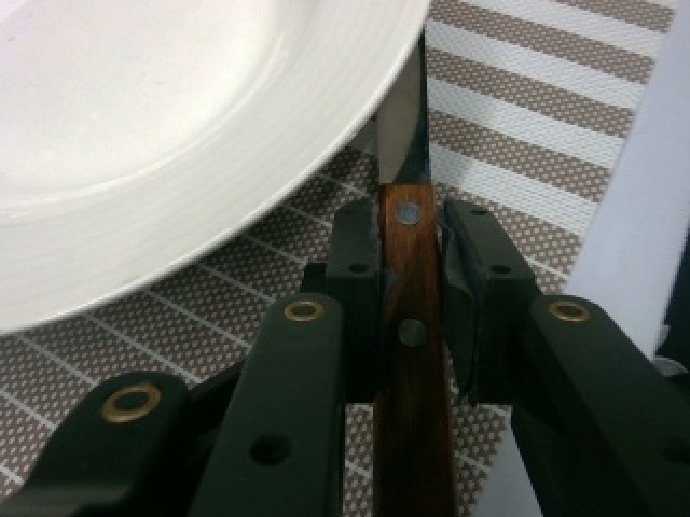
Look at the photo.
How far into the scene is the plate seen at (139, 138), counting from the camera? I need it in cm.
14.0 cm.
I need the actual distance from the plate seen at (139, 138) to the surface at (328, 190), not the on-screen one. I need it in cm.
5.8 cm.
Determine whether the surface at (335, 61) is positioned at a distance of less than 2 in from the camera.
No.
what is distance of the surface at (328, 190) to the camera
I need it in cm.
13.4 cm.
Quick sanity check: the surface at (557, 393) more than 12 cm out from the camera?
No.
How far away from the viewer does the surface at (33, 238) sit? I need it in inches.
4.3 in.
